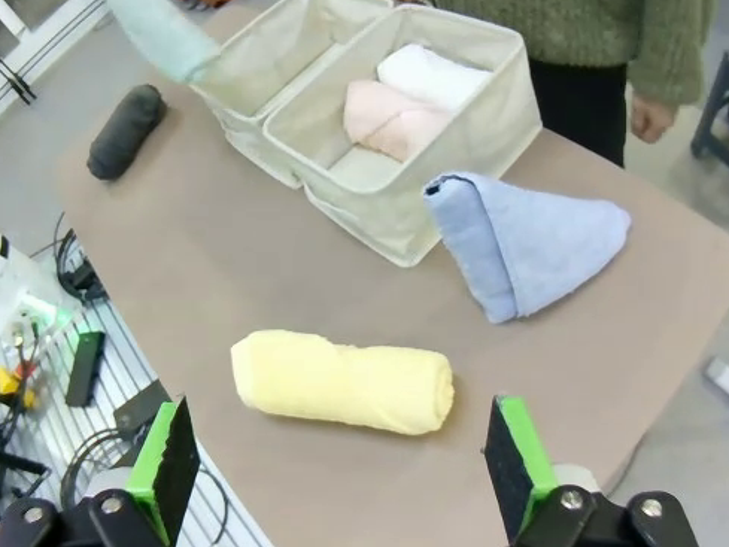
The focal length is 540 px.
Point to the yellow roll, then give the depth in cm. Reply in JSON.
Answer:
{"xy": [343, 383], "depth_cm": 51.7}

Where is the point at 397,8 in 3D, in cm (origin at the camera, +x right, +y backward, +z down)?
(4.9, -68.1, -36.4)

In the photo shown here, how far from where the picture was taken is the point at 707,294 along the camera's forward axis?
50.3 centimetres

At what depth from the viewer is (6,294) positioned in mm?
922

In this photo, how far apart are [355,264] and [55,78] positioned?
12.936 feet

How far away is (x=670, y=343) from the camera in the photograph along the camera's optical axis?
19.54 inches

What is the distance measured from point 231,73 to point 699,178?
150.1 centimetres

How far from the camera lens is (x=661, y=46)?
53.1cm

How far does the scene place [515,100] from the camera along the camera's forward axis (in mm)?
600

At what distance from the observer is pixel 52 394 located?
0.929 meters

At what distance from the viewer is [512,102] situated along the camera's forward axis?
599mm

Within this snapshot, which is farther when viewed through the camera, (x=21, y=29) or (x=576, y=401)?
(x=21, y=29)

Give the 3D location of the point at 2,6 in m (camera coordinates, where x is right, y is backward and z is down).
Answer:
(-2.783, -3.143, -2.080)

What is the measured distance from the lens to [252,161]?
0.818 meters

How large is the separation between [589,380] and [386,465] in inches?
8.85

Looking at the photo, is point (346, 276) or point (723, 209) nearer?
point (346, 276)

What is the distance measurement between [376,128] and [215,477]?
54.8cm

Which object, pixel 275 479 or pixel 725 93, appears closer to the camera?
pixel 275 479
